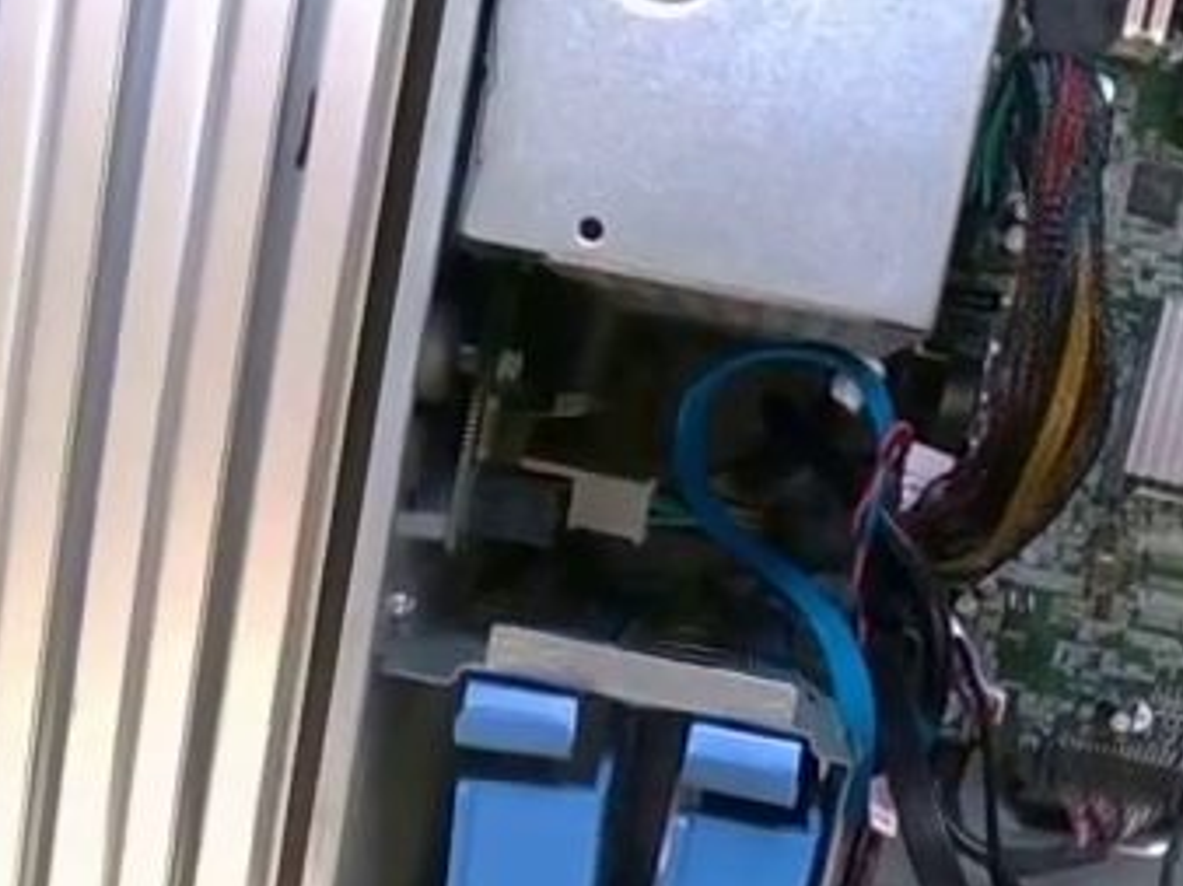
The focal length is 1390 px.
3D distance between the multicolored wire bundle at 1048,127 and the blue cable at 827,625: 9 cm.
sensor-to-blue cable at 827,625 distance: 24 cm.
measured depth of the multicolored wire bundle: 24 cm.
